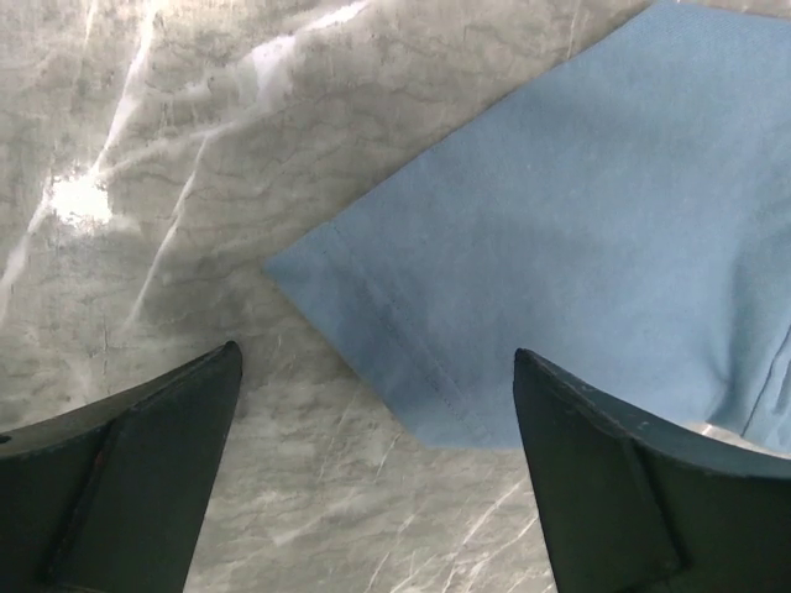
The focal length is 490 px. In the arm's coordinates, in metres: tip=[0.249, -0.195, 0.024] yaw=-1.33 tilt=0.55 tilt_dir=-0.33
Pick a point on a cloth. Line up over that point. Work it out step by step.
Cloth: pixel (600, 225)
Spot straight below the gripper: (362, 334)
Offset right in the image: about 0.085 m
Offset up in the image: about 0.032 m
Image right, in the arm's axes = (cos(yaw), sin(yaw)) = (cos(-1.33), sin(-1.33)) = (0.238, -0.971)
Image up, in the arm's axes = (-sin(yaw), cos(yaw)) = (0.971, 0.238)
Move = offset right * image right + offset up * image up = 0.085 * (0.238, -0.971) + 0.032 * (0.971, 0.238) = (0.051, -0.075) m
Goal = tip + move = (0.249, -0.195) + (0.051, -0.075) = (0.300, -0.270) m
Length of the move = sqrt(0.051^2 + (-0.075)^2) = 0.091 m
Lined up before the move (within 0.02 m)? 0.091 >= 0.02, so no
